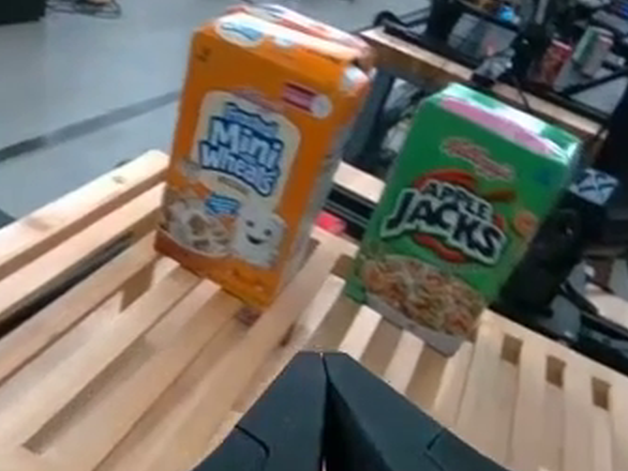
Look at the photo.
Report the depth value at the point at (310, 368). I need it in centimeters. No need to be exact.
Approximately 9 centimeters
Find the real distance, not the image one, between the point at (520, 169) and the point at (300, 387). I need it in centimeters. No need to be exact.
Approximately 22 centimeters
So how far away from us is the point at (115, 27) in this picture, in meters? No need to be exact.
Approximately 3.61 meters
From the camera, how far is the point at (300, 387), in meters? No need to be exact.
Approximately 0.09 meters
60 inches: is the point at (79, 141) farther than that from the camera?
Yes
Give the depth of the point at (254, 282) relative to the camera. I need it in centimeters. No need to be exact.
Approximately 31 centimeters
